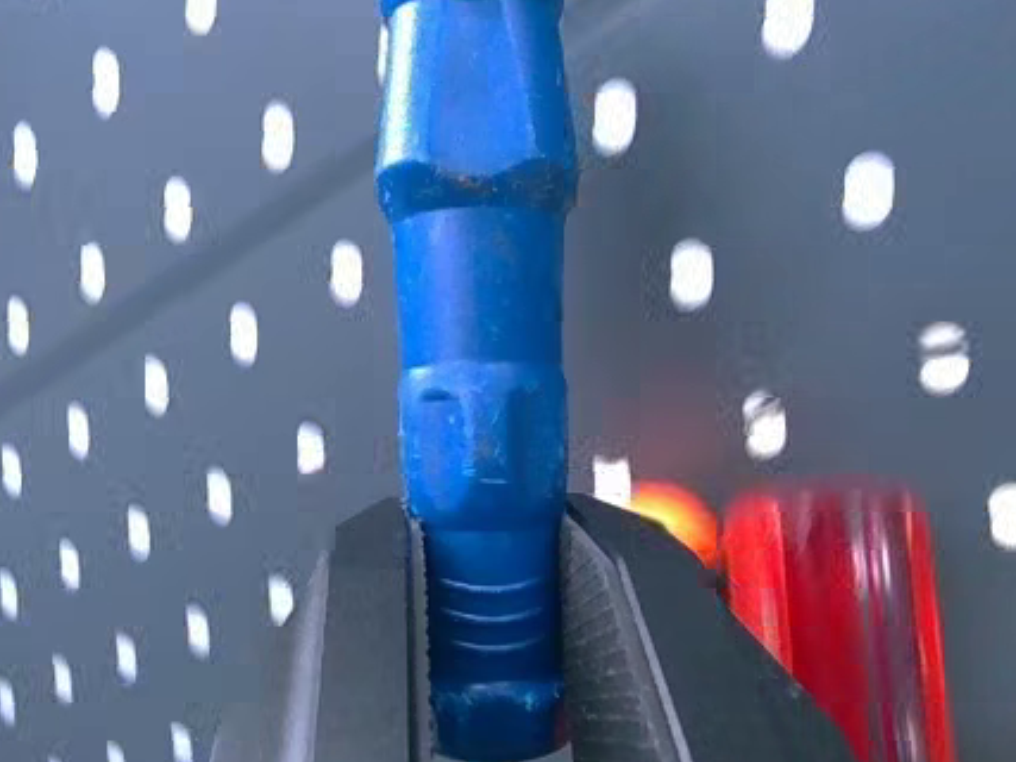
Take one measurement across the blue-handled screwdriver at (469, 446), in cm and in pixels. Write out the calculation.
True size ~ 1.6 cm
Endpoints: (403, 446), (565, 446)
Size in pixels = 565 - 403 = 162 px
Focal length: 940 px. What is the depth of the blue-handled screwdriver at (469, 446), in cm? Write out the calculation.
Depth = focal length * true size / size in pixels = 940 * 1.6 / 162 = 9.3 cm
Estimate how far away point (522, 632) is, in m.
0.092
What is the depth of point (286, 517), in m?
0.177
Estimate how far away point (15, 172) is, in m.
0.186
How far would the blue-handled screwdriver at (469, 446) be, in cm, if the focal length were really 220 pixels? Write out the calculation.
Depth = focal length * true size / size in pixels = 220 * 1.6 / 162 = 2.2 cm
